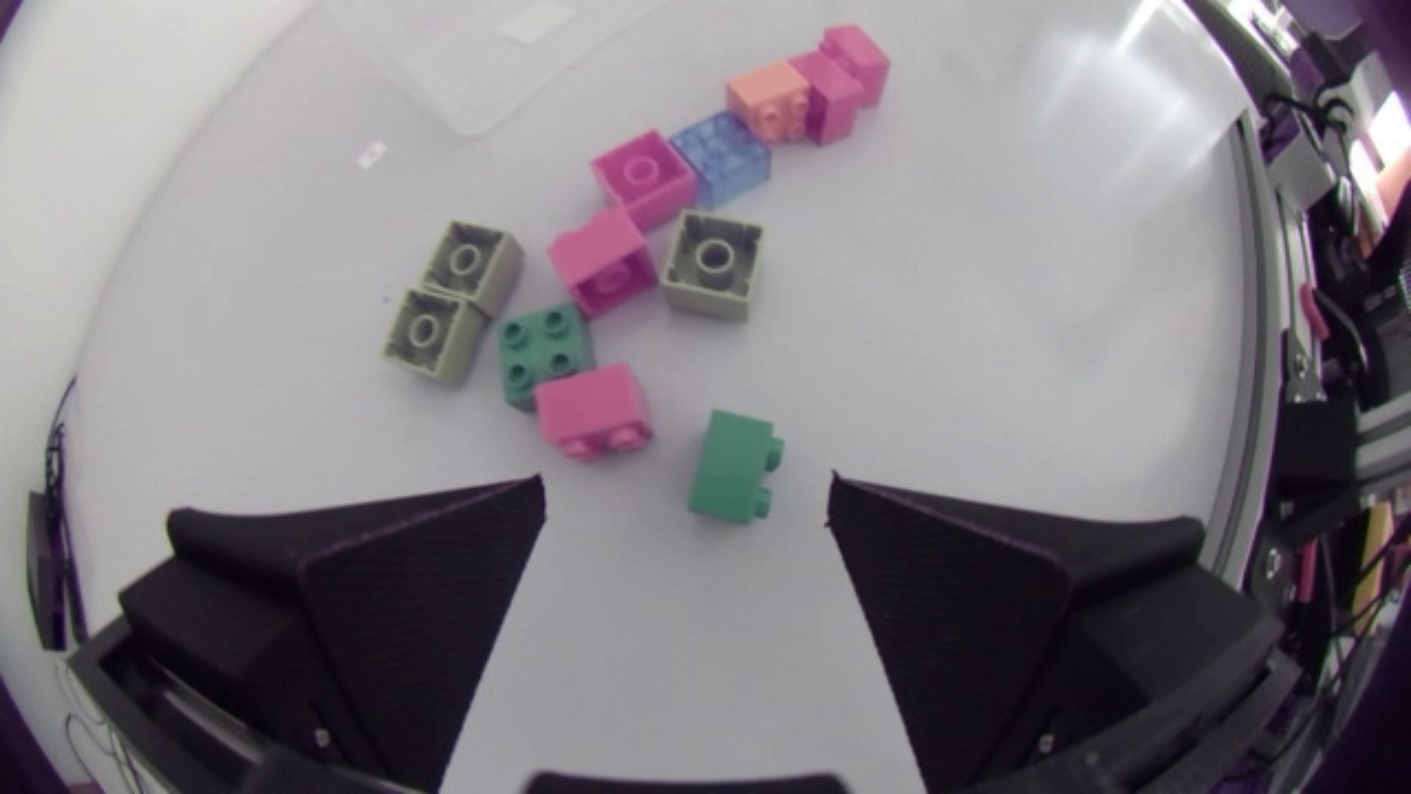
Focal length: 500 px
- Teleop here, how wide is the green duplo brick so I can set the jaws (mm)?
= 19
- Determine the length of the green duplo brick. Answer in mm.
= 31
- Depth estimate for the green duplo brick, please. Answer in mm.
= 143
